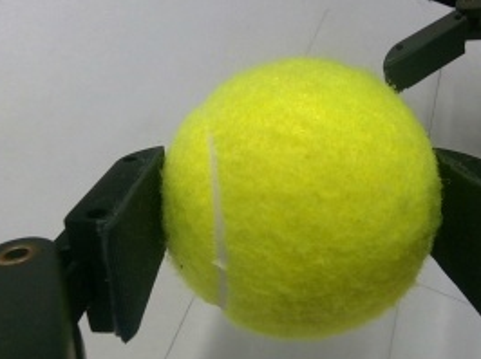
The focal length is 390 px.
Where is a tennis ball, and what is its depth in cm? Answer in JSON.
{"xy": [301, 188], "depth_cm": 7.9}
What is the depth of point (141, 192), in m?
0.089
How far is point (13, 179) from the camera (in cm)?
18.8
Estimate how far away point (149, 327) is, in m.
0.167
